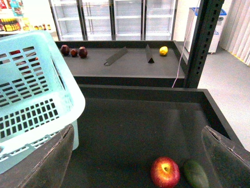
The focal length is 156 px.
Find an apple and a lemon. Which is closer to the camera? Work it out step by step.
Apple: pixel (165, 172), depth ≈ 42.1 cm
Lemon: pixel (163, 50), depth ≈ 126.4 cm
Depths: 42.1 < 126.4
Answer: apple
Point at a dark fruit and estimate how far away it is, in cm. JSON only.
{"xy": [195, 175], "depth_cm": 42.6}
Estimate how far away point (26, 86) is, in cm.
42.6
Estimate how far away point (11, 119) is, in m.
0.43
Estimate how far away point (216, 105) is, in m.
0.64
